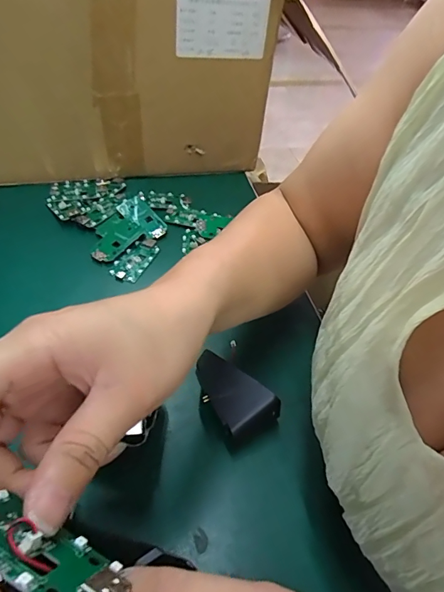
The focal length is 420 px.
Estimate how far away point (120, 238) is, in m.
0.446
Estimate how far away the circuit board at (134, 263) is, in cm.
43.5
